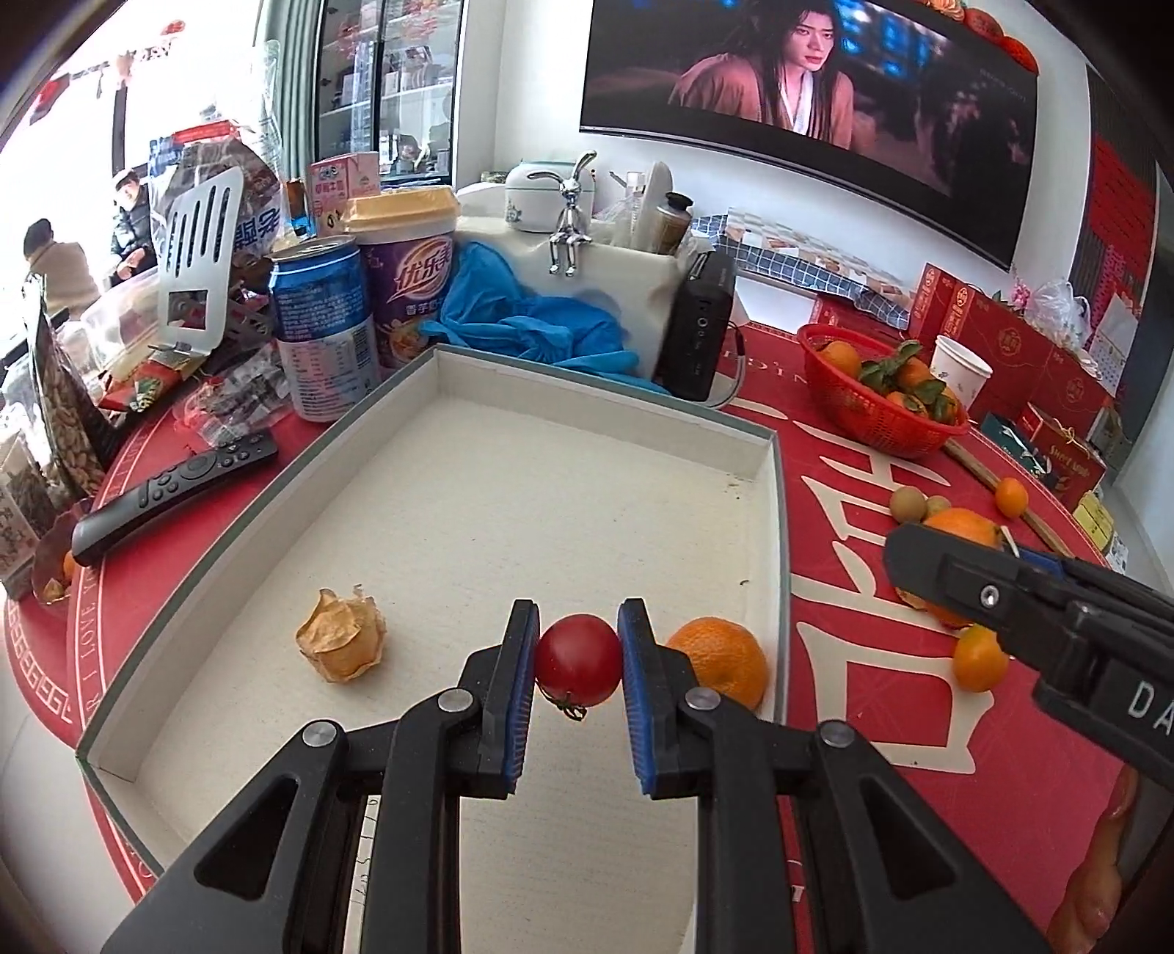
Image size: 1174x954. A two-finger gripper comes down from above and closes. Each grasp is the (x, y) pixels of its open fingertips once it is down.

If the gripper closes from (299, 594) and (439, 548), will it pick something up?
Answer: No

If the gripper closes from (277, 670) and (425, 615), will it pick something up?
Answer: Yes

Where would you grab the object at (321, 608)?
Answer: [[293, 687], [412, 610]]

